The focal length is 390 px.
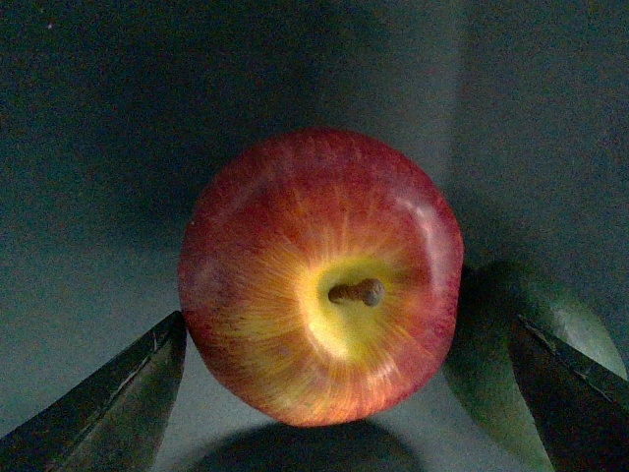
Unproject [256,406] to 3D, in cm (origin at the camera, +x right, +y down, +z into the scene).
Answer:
(-1.4, 4.0, 9.4)

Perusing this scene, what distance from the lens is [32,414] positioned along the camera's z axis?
0.451 ft

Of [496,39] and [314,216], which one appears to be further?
[496,39]

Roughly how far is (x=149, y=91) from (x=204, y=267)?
8.1cm

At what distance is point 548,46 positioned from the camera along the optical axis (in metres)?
0.158

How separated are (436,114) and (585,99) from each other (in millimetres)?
67

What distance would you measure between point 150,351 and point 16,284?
86 mm

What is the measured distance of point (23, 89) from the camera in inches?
5.02

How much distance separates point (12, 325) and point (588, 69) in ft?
0.794

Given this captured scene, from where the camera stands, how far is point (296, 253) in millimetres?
86

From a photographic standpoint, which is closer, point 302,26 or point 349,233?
point 349,233

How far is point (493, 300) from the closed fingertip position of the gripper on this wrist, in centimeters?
6.0

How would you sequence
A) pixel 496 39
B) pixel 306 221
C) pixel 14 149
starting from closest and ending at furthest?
pixel 306 221 → pixel 14 149 → pixel 496 39

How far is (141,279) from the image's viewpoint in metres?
0.139

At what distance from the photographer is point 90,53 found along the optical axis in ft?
0.427

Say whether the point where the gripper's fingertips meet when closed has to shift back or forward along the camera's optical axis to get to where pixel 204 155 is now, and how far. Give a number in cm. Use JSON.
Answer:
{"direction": "forward", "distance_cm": 3.9}

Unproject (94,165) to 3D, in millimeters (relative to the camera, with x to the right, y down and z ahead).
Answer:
(-76, -26, 134)

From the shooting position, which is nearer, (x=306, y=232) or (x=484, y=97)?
(x=306, y=232)

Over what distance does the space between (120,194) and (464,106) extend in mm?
134

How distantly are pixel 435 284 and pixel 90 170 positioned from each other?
0.389 ft

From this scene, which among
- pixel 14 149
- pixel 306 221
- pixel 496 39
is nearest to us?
pixel 306 221

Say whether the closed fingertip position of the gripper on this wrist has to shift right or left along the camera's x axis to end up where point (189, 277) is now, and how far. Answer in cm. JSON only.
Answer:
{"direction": "left", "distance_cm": 3.7}

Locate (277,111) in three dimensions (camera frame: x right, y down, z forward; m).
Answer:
(-0.014, -0.047, 0.143)

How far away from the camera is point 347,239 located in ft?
0.286

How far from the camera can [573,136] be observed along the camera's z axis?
16.3cm

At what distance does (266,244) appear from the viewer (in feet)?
0.279

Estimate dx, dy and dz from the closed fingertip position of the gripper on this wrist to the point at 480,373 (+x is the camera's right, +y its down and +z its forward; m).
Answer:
(0.045, 0.020, 0.023)
